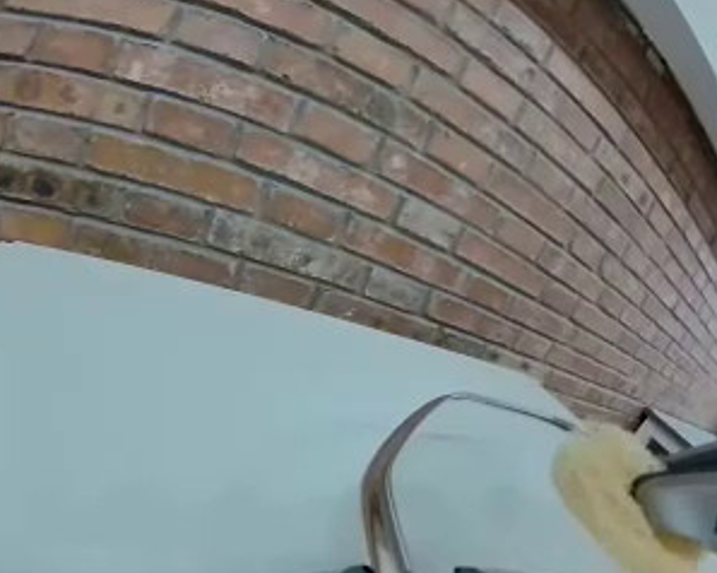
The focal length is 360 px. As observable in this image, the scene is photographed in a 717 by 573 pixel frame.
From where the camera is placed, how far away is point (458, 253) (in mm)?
635

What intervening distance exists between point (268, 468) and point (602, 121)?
31.32 inches

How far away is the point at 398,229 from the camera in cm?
59.2

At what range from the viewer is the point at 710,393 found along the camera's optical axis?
1249 mm

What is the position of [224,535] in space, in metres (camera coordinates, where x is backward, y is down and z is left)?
(-0.141, 0.112, 0.067)

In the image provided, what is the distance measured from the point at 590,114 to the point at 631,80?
0.14m

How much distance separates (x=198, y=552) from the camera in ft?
0.42

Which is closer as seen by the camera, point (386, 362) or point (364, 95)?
point (386, 362)

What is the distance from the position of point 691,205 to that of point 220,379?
1.13 meters

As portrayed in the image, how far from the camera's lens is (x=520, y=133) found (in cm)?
58.9

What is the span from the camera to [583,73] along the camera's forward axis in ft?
1.89

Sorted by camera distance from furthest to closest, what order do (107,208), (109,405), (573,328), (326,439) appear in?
(573,328)
(107,208)
(326,439)
(109,405)

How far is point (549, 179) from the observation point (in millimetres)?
633

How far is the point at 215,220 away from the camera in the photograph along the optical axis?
0.51m

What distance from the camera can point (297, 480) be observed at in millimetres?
194

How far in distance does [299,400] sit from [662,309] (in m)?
1.11

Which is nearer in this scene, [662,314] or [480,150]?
[480,150]

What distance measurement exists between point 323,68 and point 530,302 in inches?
22.17

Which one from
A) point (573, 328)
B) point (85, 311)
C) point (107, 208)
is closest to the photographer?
point (85, 311)

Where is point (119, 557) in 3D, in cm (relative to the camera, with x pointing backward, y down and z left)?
(-11.1, 10.2, 10.4)

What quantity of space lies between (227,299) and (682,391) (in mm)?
1671

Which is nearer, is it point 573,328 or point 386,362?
point 386,362

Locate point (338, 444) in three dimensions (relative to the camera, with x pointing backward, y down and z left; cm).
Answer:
(-24.2, 11.1, 1.7)
